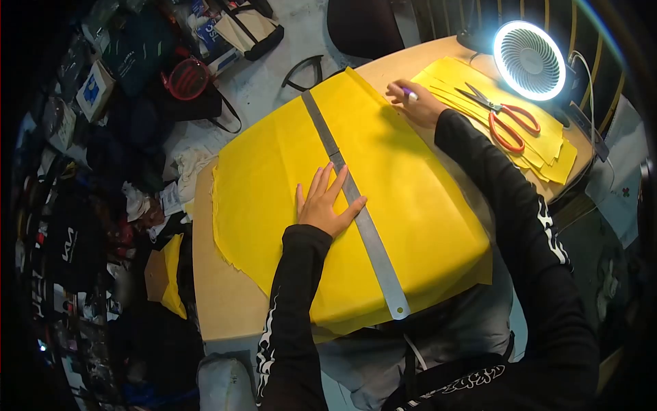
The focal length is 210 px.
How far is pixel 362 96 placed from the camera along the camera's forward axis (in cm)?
45.8

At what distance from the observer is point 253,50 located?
27.74 inches

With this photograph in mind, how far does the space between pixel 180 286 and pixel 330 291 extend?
4.119ft

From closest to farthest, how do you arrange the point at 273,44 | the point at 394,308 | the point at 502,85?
the point at 394,308 → the point at 502,85 → the point at 273,44

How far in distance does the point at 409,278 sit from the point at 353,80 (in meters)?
0.513

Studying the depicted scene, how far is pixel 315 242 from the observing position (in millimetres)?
326

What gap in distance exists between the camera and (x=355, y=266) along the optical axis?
330 mm

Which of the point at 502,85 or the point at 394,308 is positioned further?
the point at 502,85

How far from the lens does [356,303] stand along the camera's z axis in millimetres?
314

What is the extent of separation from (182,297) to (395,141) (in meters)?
1.457

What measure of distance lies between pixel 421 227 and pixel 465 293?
0.377m

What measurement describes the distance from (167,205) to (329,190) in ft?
5.012

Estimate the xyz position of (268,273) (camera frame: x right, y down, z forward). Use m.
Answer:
(-0.125, 0.122, 0.384)

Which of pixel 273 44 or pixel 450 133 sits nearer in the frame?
pixel 450 133

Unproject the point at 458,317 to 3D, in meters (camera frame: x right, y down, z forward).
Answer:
(0.325, 0.277, 0.424)

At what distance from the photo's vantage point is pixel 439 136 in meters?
0.312

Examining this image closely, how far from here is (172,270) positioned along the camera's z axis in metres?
1.018

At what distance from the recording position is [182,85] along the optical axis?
0.674 metres

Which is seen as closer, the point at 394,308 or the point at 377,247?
the point at 394,308

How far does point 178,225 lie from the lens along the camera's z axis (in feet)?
4.329

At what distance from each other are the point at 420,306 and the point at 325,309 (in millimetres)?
175

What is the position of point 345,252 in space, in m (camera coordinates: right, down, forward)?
(0.020, 0.068, 0.341)

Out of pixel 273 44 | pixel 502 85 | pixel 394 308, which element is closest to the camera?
pixel 394 308
